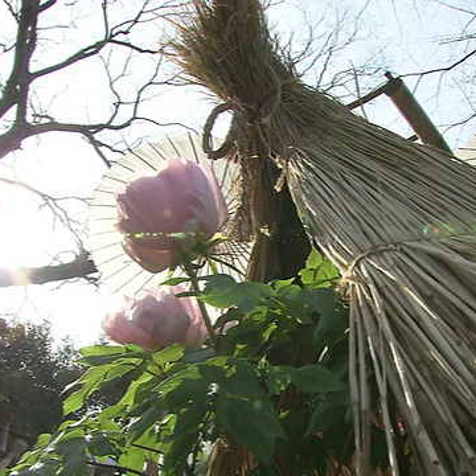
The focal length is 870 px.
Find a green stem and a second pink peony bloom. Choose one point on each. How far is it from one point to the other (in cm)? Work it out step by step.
Green stem: pixel (200, 303), depth ~ 121.8 cm
Second pink peony bloom: pixel (169, 212), depth ~ 117.4 cm
Gap in the image plane ~ 13.2 cm
Depth gap = 121.8 - 117.4 = 4.4 cm
Total distance = sqrt(gap in the image plane**2 + depth gap**2) = sqrt(13.2**2 + 4.4**2) = 13.9 cm
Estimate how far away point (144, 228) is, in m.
1.170
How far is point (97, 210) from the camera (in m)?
1.579
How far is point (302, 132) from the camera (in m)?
1.363
